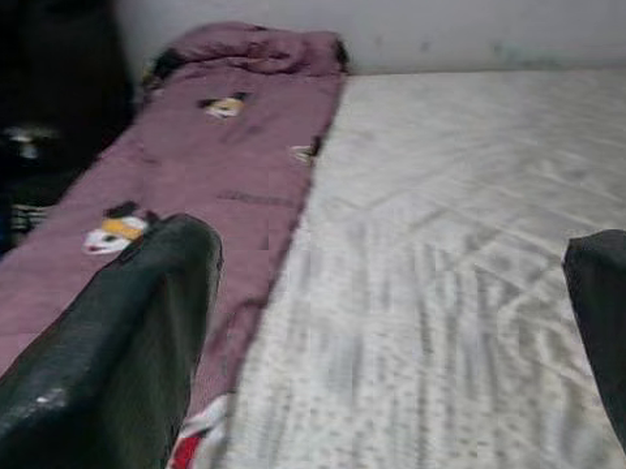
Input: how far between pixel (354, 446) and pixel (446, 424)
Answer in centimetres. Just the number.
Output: 9.3
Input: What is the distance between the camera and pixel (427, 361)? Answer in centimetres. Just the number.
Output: 58.0
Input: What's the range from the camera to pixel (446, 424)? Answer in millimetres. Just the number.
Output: 514
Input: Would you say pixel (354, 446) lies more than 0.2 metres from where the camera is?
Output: Yep.
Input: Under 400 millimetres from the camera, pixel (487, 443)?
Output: Nope.
